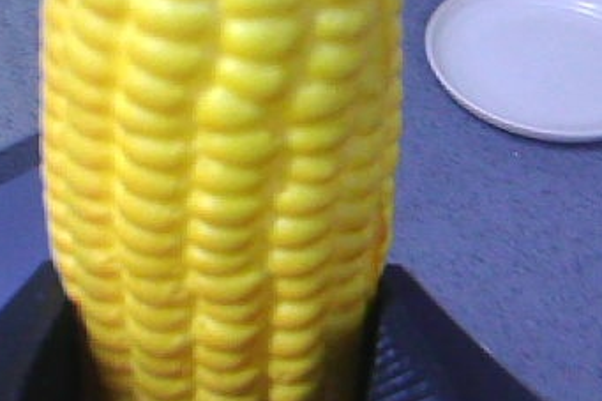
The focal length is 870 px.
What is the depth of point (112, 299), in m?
0.10
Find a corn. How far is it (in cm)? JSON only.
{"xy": [223, 2], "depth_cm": 7.7}
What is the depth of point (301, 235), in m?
0.09
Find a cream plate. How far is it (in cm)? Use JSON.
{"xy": [549, 57], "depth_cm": 73.7}
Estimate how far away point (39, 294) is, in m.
0.10
